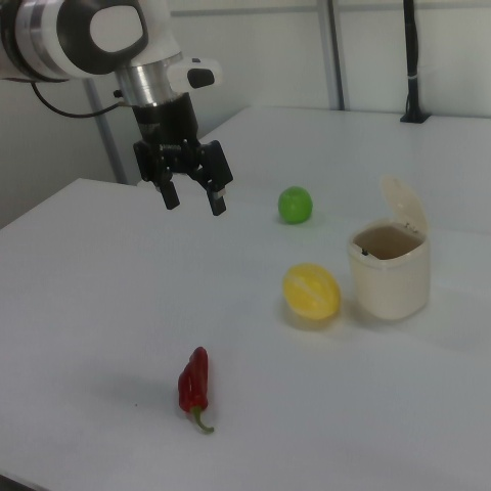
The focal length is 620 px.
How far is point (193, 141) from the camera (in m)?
0.820
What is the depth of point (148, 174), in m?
0.888
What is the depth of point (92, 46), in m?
0.659
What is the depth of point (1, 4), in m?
0.704
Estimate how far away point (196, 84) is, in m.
0.782
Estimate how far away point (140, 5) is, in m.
0.719
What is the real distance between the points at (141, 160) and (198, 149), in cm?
11.2
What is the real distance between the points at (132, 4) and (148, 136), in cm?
16.9
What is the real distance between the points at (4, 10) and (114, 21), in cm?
13.0
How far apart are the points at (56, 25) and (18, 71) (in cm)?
10.5
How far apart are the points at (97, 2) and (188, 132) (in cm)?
19.8
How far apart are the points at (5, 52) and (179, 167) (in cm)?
24.0
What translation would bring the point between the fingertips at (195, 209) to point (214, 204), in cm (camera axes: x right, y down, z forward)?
3.4, -0.5, -4.1
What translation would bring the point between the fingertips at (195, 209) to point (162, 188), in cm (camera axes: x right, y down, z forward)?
-4.8, -2.9, -0.1
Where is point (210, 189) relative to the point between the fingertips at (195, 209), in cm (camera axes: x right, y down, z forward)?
3.1, -2.3, -5.7
